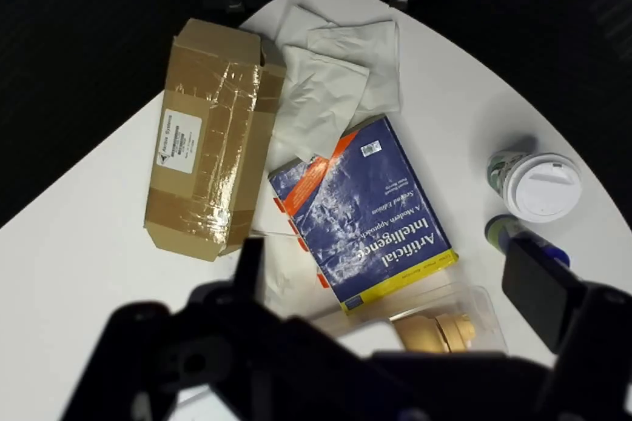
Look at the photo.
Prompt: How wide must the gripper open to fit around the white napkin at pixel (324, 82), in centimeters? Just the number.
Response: 10

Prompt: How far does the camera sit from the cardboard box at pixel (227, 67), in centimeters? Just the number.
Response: 55

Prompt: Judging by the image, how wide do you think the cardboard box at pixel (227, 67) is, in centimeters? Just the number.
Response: 14

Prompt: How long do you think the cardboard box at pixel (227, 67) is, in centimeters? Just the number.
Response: 31

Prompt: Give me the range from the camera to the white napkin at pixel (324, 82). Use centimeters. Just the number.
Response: 60

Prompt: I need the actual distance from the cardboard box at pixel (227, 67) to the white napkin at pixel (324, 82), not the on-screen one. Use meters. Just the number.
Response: 0.13

